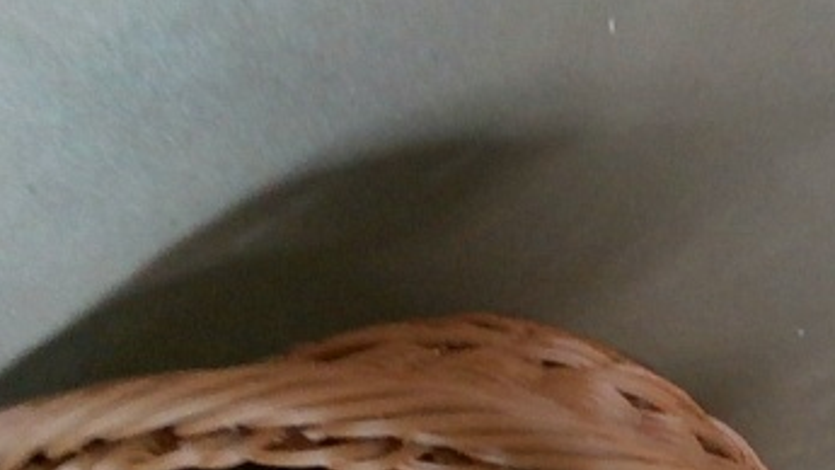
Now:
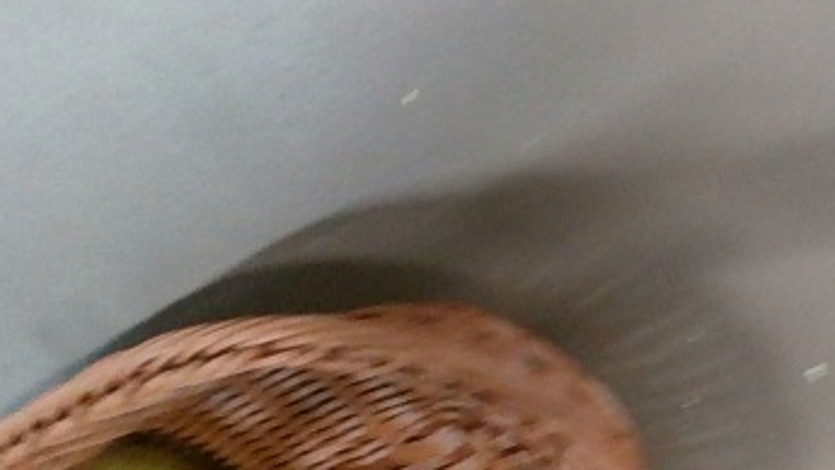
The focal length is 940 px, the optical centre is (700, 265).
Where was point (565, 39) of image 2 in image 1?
out of view
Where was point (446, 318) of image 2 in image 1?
[486, 340]
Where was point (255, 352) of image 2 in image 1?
[149, 441]
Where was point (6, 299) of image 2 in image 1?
out of view
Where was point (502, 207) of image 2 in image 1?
[569, 143]
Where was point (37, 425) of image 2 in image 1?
out of view
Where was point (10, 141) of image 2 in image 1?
out of view
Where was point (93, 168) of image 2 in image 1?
out of view
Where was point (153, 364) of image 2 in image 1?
out of view
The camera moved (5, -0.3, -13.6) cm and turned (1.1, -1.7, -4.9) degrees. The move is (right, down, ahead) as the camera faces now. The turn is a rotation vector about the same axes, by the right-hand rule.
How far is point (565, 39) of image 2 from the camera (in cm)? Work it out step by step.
In image 1: out of view, so can't triangulate
Estimated depth ≈ 29.8 cm
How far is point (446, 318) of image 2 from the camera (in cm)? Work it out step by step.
In image 1: (486, 340)
Lens distortion: small
Without the rotation = (486, 340) rotated by (-1.1, 1.7, 4.9) degrees = (508, 340)
Parallax in x = 508 − 446 = 62 px
Pixels from centre = 508 − 700 = -192 px
Depth = (focal length × move right − pixels from centre × move ahead) / parallax = (940 × 5 − (-192) × (-13.6)) / 62 = (4700 − 2611.2) / 62 = 2088.8 / 62 = 33.7 cm
